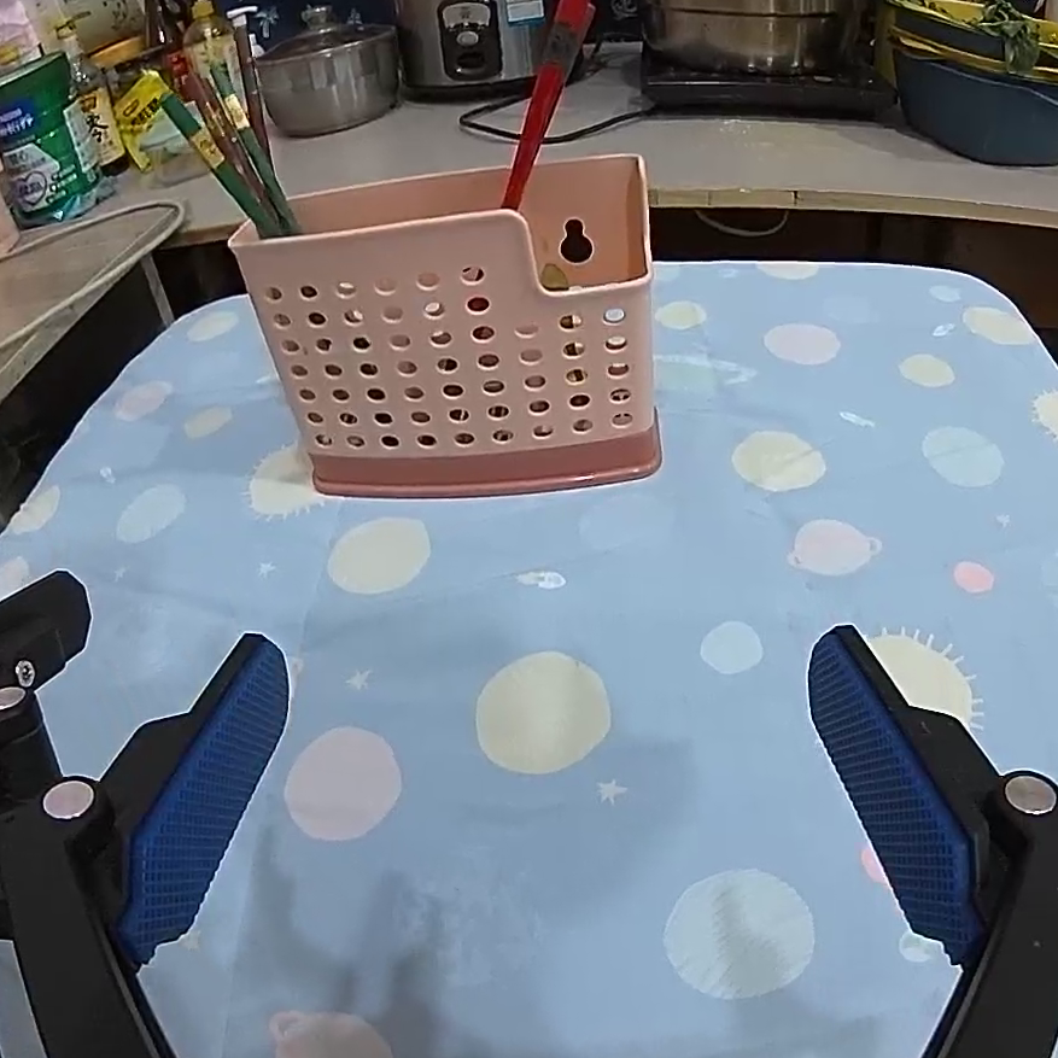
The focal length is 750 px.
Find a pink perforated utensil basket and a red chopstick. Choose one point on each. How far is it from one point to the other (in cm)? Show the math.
Pink perforated utensil basket: pixel (427, 362), depth ≈ 33.0 cm
Red chopstick: pixel (576, 3), depth ≈ 27.1 cm
Difference in the image plane ≈ 16.0 cm
Depth difference = 33.0 - 27.1 = 5.9 cm
Straight-line distance = √(difference in the image plane² + depth difference²) = √(16.0² + 5.9²) = 17.1 cm
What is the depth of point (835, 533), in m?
0.324
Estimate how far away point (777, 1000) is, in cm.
17.9
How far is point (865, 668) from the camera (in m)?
0.098
